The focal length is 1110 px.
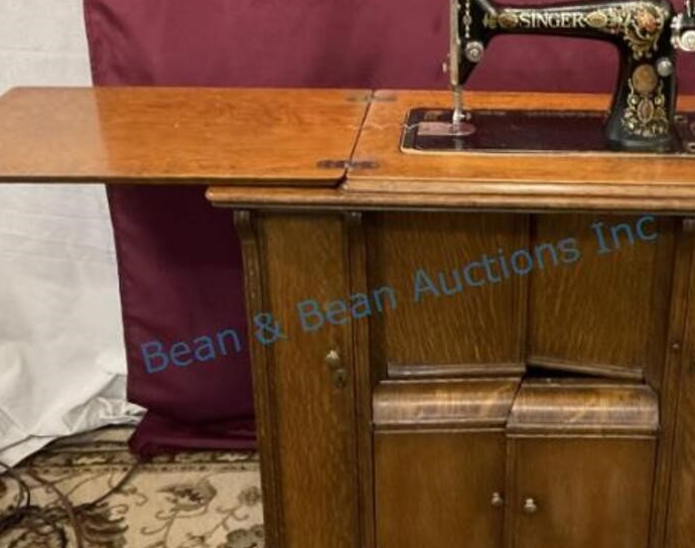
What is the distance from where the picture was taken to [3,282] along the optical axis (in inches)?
85.4

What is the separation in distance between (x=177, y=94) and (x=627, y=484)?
92 cm

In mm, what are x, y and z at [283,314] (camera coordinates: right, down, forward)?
(-90, 58, 1568)

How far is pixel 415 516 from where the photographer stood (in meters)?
1.70

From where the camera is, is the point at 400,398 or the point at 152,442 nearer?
the point at 400,398

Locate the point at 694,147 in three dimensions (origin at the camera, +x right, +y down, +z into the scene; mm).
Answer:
(484, -177, 1531)

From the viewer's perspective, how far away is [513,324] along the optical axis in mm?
1601

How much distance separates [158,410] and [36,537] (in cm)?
33

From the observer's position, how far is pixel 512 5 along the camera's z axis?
1603 millimetres

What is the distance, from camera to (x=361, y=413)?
5.35 feet

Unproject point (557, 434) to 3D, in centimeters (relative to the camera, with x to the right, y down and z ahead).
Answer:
(31, 24, 161)

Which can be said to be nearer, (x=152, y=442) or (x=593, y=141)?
(x=593, y=141)

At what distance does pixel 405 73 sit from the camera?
1.89m

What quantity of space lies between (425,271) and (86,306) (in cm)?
90

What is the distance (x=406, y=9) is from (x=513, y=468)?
768 mm

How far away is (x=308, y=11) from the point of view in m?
1.85

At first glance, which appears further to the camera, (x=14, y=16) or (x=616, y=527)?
(x=14, y=16)

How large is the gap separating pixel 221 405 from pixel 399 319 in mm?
700

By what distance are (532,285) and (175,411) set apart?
910mm

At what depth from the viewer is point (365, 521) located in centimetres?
170

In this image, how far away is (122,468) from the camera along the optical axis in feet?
7.19
